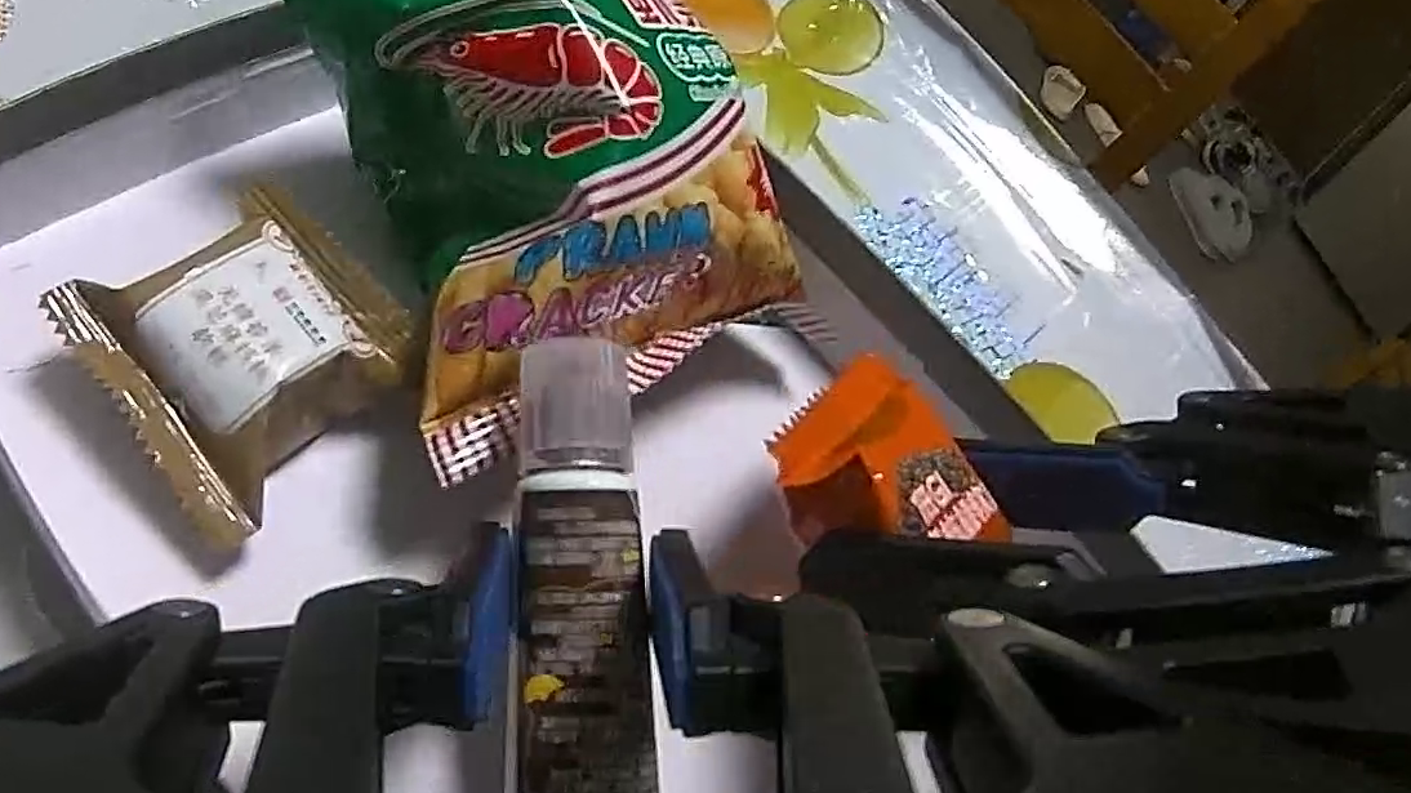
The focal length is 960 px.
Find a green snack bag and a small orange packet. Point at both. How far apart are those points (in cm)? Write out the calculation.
Green snack bag: pixel (561, 157), depth ≈ 18.5 cm
Small orange packet: pixel (869, 455), depth ≈ 17.8 cm
Offset in the image plane ≈ 8.3 cm
Depth offset = 18.5 − 17.8 = 0.7 cm
Total distance = √(offset in the image plane² + depth offset²) = √(8.3² + 0.7²) = 8.3 cm
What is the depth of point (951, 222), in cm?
33.0
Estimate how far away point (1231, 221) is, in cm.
219.2
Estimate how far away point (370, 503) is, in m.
0.198
